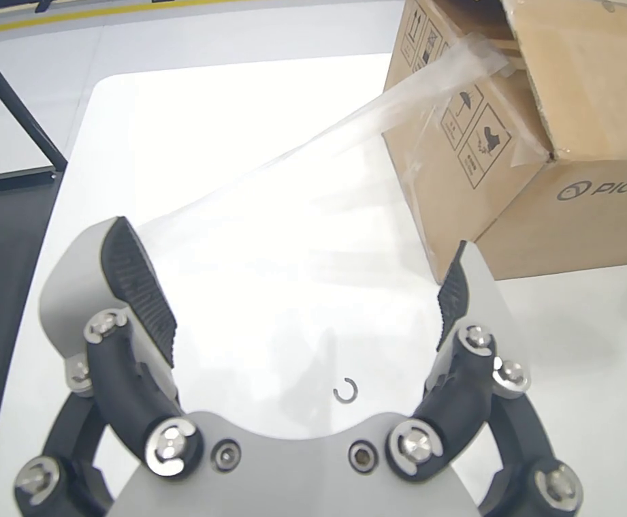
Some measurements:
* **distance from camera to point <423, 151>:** 0.300 m
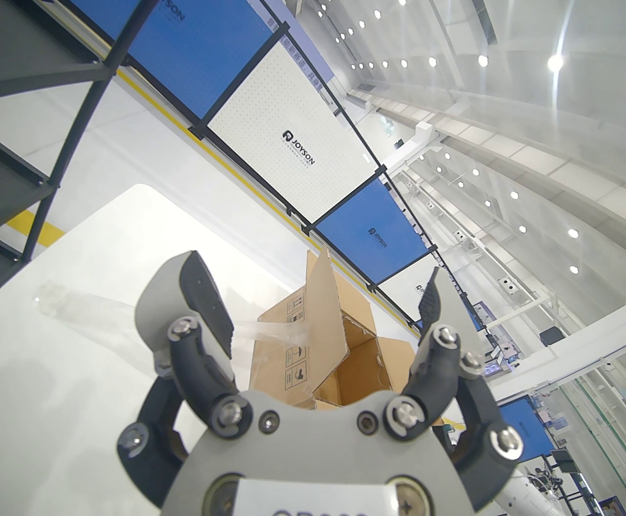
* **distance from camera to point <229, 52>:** 1.762 m
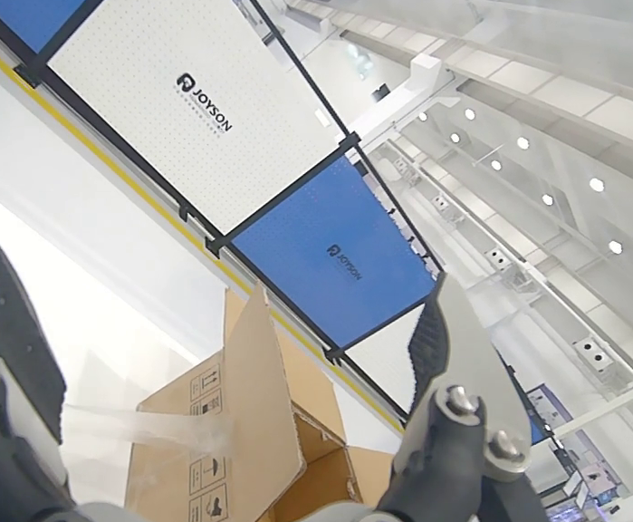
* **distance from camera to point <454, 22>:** 6.878 m
